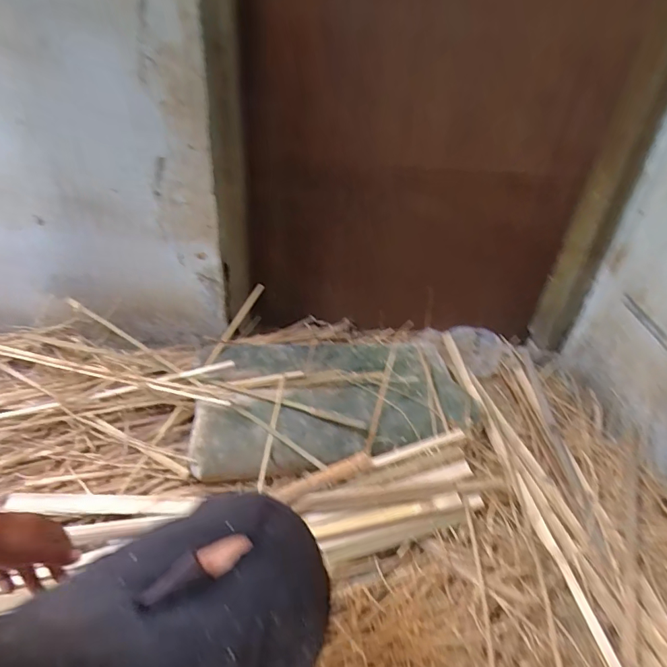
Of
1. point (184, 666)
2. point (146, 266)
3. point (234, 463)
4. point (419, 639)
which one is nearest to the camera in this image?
point (184, 666)

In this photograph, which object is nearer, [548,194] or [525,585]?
[525,585]

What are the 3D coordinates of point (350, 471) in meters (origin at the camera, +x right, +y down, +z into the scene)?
(0.030, 0.237, 0.786)

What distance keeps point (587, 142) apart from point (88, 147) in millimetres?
1086

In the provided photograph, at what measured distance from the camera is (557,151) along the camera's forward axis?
42.25 inches

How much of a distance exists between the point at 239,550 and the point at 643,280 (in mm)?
937

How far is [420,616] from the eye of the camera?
2.193ft

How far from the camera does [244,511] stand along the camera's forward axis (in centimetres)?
38.3

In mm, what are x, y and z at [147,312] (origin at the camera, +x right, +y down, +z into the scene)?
(-467, -53, 1147)

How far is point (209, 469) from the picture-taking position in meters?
0.848

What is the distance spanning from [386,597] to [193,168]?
2.946 feet

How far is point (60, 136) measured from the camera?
91.3cm

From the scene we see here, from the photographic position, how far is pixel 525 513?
0.784 m

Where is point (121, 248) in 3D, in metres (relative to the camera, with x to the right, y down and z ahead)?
(-0.483, -0.193, 1.043)

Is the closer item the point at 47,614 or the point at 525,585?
the point at 47,614

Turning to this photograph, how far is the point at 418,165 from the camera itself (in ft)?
3.420

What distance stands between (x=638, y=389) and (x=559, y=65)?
2.239 feet

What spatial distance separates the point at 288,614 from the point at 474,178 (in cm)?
104.2

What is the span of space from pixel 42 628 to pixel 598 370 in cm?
109.4

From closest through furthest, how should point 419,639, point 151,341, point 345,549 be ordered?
point 419,639 → point 345,549 → point 151,341

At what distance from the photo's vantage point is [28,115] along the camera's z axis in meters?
0.889

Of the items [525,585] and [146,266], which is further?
[146,266]

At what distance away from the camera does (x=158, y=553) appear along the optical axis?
0.355m
